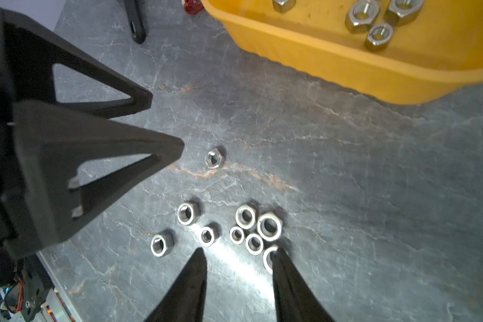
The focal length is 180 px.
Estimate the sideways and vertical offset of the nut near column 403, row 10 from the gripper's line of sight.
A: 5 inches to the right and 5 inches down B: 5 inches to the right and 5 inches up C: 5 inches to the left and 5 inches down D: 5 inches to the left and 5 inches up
B
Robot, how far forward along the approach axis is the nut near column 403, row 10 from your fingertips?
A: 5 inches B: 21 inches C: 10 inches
A
